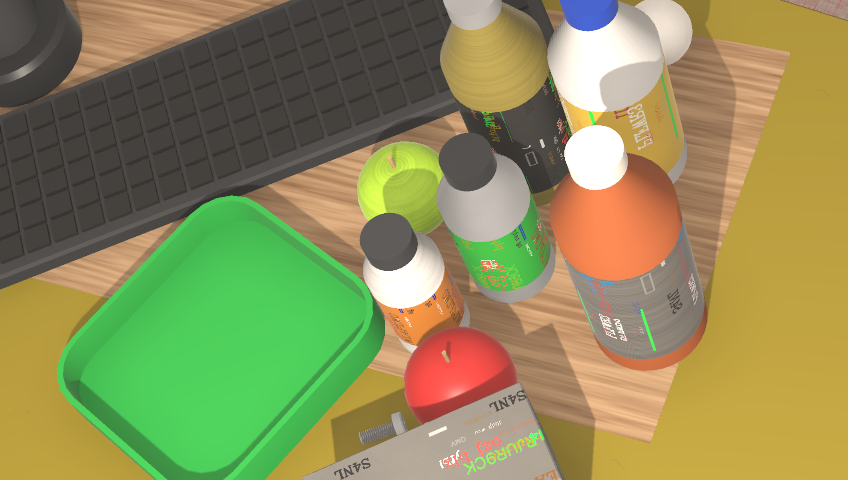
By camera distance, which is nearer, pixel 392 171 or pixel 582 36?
pixel 582 36

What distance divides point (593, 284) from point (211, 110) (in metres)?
0.34

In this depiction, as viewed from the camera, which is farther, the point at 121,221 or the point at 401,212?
the point at 121,221

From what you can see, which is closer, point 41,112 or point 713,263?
point 713,263

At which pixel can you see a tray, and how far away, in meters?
[222, 347], 1.146 meters

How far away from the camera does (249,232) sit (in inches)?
46.59

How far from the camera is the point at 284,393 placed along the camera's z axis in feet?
3.67

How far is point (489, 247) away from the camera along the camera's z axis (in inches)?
41.58

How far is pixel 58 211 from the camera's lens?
121.3 centimetres

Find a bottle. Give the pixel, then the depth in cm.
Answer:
(617, 79), 102.5 cm

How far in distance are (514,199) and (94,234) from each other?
309 mm

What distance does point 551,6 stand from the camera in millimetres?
1215

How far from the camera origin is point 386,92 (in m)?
1.19

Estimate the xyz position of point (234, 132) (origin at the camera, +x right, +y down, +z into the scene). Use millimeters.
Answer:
(-123, -70, 1212)

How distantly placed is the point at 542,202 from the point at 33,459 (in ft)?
1.15

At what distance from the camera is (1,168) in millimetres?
1243

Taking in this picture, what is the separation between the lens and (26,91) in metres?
1.27

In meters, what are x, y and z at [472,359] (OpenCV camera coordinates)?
(0.027, 0.066, 1.035)

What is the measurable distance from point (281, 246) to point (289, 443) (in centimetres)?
13.9
